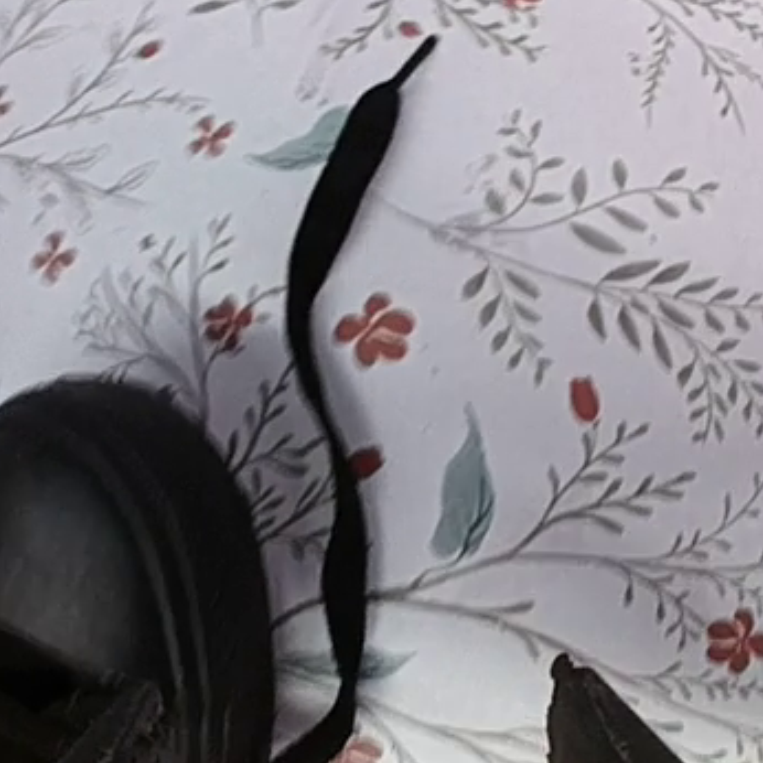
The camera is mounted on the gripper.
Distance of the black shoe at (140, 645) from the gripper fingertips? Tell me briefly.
I estimate 50 millimeters.

